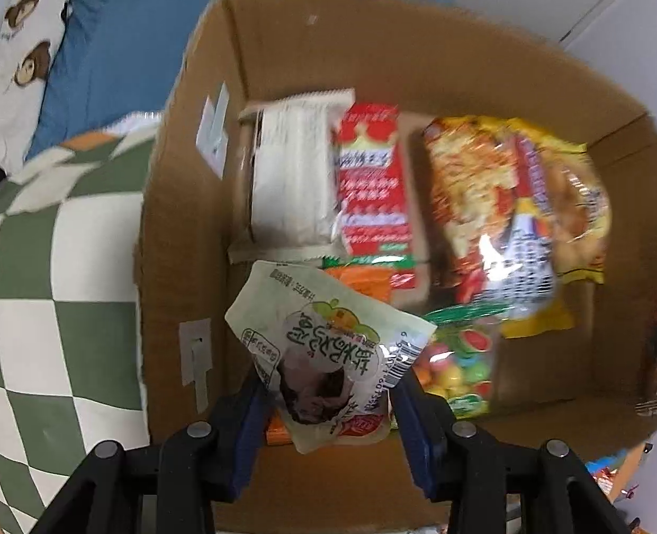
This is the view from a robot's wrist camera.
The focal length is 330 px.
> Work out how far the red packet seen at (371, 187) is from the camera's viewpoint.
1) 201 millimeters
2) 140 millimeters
1
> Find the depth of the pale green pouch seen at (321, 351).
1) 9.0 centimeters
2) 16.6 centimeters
1
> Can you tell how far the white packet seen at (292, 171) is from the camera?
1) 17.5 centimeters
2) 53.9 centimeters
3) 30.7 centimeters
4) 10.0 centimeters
1
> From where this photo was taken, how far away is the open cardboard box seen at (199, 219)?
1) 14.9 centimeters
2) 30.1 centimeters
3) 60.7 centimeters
1
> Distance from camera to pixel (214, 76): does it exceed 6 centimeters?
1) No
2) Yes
2
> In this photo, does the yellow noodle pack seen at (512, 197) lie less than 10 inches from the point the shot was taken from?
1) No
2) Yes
2
